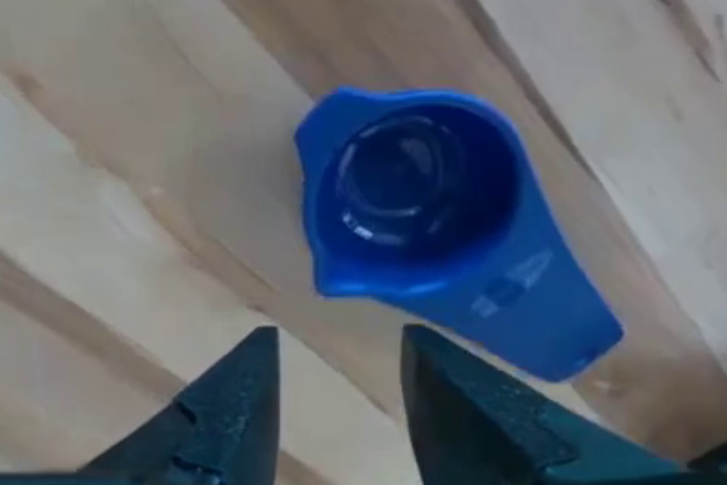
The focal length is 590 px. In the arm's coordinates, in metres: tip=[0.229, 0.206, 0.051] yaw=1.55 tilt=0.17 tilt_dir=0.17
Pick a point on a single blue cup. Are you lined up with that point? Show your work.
Single blue cup: at (418, 202)
Going straight down, the gripper lands at: (329, 239)
Error right in the picture ≈ 0.026 m
Error up in the picture ≈ 0.002 m
Picture right, in the arm's axes = (cos(yaw), sin(yaw)) = (cos(1.55), sin(1.55)) = (0.021, 1.000)
Picture up, in the arm's axes = (-sin(yaw), cos(yaw)) = (-1.000, 0.021)
Move = error right × picture right + error up × picture up = 0.026 × (0.021, 1.000) + 0.002 × (-1.000, 0.021) = (-0.001, 0.026) m
New position = tip + move = (0.229, 0.206) + (-0.001, 0.026) = (0.228, 0.232) m
Length of the move = √((-0.001)² + 0.026²) = 0.026 m
Lined up (within 0.02 m)? 0.026 ≥ 0.02, so no
